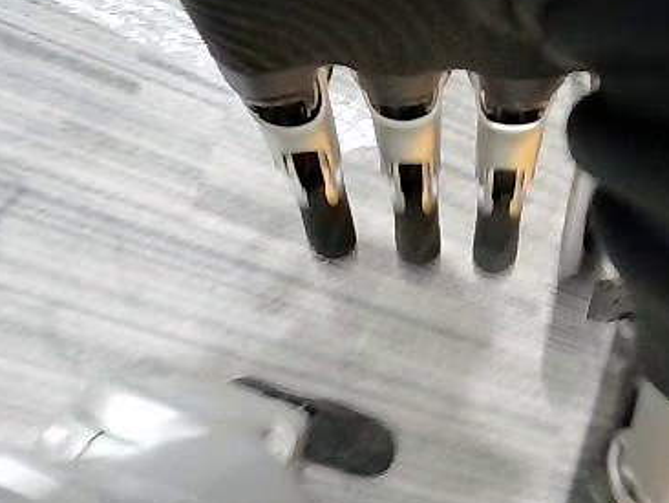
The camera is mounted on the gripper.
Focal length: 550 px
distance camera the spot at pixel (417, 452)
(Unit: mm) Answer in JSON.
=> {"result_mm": 560}
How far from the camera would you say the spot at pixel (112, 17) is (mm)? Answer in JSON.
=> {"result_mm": 662}
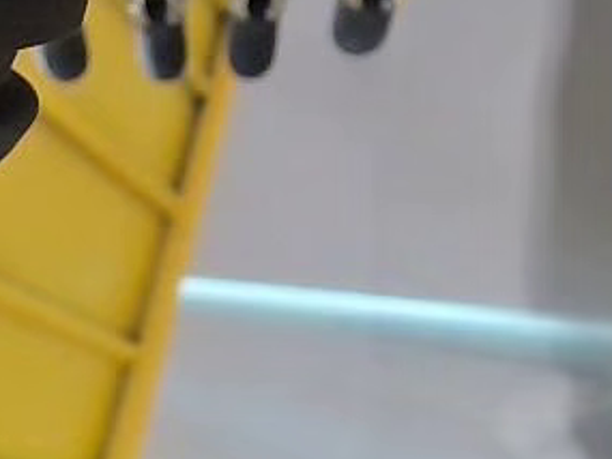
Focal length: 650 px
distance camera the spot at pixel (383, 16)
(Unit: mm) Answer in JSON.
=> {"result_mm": 154}
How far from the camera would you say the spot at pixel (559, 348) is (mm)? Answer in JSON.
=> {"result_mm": 956}
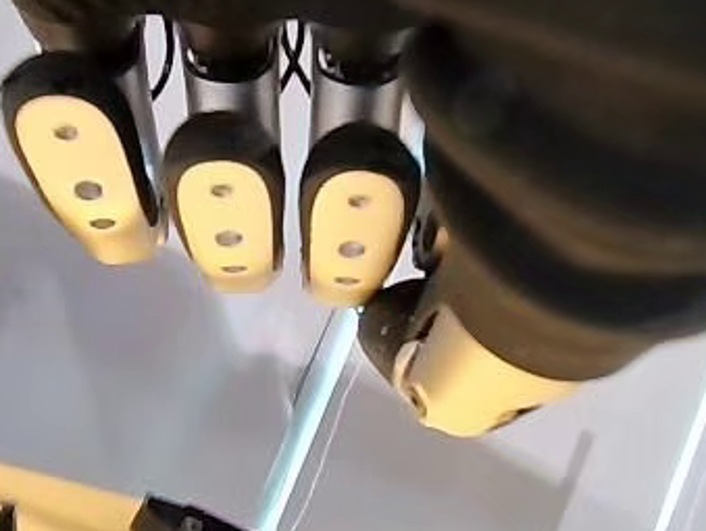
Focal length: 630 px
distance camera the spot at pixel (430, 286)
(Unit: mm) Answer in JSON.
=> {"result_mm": 99}
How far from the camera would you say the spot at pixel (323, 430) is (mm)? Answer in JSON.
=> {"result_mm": 1069}
